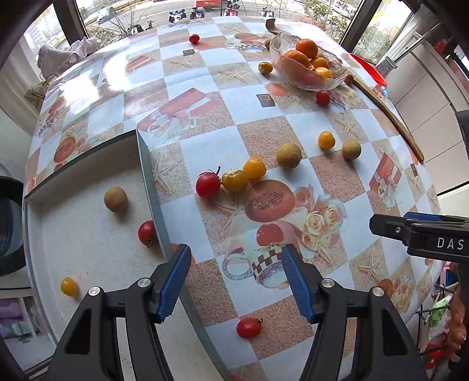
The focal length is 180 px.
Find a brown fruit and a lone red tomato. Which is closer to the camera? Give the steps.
Brown fruit: at (288, 154), depth ≈ 16.5 cm
Lone red tomato: at (248, 327), depth ≈ 13.1 cm
Depths: 13.1 < 16.5
Closer: lone red tomato
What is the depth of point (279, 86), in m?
0.220
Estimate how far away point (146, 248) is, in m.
0.152
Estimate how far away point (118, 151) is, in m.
0.158
